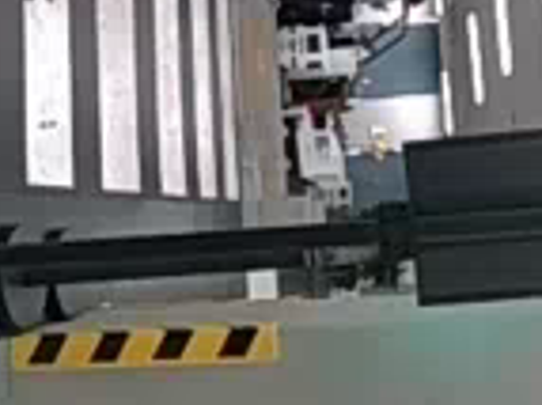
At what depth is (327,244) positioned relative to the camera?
1.648m

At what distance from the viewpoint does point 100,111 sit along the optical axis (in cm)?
341.1

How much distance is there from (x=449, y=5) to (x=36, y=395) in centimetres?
519.1

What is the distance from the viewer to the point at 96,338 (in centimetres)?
253.4

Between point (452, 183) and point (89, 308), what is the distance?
1851 mm

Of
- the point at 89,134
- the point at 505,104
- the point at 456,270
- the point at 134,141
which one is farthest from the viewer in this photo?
the point at 505,104

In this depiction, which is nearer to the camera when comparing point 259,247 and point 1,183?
point 259,247

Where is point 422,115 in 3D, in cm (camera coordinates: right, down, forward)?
(127.7, -74.4, 689.6)

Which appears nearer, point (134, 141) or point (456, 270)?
point (456, 270)

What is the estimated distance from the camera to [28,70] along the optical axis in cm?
270.1

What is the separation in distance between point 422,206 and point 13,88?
1.491m

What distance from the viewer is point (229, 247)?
1.677 meters

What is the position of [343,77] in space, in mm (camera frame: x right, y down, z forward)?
(609, -1068, 6907)

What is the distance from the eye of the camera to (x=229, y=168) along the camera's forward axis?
20.618ft

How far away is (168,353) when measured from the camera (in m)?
2.489

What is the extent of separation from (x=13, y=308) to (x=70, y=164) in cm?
71.3

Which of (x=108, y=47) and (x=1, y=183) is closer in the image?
(x=1, y=183)

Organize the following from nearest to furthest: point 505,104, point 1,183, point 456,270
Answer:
1. point 456,270
2. point 1,183
3. point 505,104

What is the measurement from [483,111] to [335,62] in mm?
1299

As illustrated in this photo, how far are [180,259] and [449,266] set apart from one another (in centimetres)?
54.0

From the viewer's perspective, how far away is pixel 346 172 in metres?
6.968

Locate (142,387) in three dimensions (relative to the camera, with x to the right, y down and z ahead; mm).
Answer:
(-377, 537, 2495)

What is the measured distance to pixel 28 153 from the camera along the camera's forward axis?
2.686 m
